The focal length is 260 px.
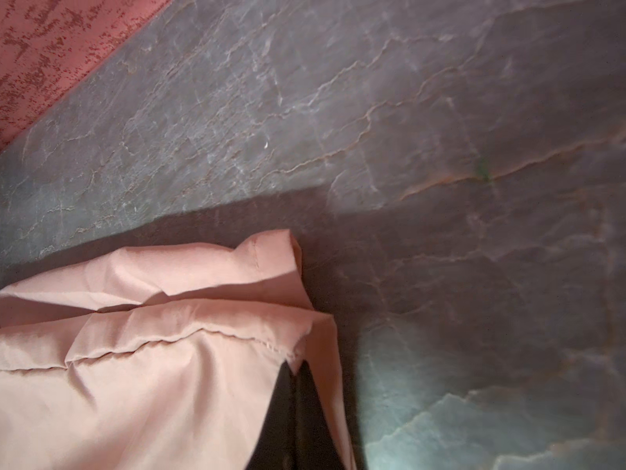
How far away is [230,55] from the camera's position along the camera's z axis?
0.170 m

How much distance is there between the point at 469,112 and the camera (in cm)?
11.2

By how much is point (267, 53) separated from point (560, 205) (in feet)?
0.519

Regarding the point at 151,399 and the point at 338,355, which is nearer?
the point at 338,355

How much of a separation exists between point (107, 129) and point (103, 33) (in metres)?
0.109

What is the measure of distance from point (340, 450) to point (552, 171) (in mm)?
129

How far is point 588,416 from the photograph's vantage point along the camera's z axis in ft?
0.306

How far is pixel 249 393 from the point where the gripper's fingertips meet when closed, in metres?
0.048

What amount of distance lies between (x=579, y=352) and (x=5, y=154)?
2.065 feet

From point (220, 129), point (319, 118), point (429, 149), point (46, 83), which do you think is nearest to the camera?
point (429, 149)

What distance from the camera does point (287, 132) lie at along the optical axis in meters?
0.148

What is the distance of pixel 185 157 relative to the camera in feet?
0.597

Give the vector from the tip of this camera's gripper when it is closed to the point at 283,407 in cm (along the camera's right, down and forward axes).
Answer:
(0.1, -0.5, -2.3)

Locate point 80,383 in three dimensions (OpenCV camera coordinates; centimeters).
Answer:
(-16.3, 9.8, 17.3)

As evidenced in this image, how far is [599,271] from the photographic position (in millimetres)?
94

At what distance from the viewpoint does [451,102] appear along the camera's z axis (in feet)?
0.377

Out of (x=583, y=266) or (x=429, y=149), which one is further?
(x=429, y=149)

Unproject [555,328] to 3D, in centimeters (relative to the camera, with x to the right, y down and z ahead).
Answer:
(8.1, 3.0, 9.8)

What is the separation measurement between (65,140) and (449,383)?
1.307 feet

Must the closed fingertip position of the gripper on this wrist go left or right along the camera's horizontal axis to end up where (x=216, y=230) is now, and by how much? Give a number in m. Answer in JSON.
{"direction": "left", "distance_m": 0.052}

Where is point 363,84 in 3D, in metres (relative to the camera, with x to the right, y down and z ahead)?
(0.024, -0.069, 0.131)

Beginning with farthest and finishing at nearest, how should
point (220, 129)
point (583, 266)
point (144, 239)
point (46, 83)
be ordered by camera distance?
point (46, 83)
point (144, 239)
point (220, 129)
point (583, 266)

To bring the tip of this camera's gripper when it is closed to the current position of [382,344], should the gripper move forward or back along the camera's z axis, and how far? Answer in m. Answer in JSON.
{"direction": "forward", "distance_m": 0.025}

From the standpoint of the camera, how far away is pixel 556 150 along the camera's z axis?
0.330ft

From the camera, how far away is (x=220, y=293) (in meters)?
0.142

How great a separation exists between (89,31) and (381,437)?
1.317 ft

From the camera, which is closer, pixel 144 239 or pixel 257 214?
pixel 257 214
